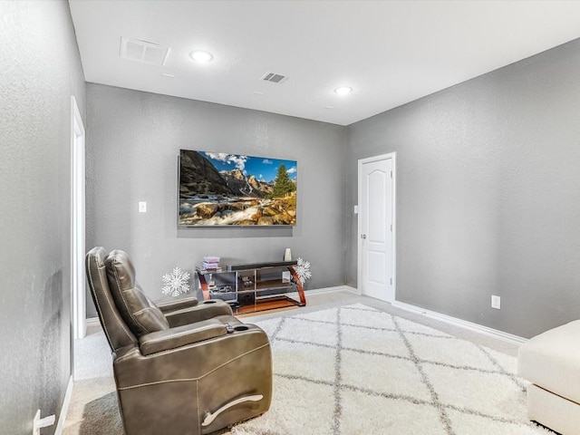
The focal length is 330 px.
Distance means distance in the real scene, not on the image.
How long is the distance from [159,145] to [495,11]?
3.51 meters

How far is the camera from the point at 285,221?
478cm

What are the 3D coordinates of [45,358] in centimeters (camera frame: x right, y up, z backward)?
(-113, -65, -154)

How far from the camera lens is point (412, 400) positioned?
6.99 ft

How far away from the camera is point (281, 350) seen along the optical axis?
2910 millimetres

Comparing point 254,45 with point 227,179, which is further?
point 227,179

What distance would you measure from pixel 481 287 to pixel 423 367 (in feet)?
4.47

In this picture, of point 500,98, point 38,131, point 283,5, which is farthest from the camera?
point 500,98

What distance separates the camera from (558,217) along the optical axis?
9.38ft

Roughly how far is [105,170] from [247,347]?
2914mm

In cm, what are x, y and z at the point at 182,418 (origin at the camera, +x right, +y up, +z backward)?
(-54, -101, -167)

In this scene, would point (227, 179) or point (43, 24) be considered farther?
point (227, 179)

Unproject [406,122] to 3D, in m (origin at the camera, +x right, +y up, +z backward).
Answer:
(1.52, 1.23, -4.33)

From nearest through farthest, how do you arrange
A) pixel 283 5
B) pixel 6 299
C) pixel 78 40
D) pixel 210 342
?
pixel 6 299, pixel 210 342, pixel 283 5, pixel 78 40

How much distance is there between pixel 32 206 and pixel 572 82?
3.88 meters

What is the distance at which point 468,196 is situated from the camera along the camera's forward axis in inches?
142

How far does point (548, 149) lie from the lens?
294 centimetres

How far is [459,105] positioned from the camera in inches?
145

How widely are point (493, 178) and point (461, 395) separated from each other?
7.12 ft

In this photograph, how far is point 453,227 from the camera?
3.75 m

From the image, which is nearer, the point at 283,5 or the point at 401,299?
the point at 283,5

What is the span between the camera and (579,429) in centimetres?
169

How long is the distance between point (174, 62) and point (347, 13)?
1695mm
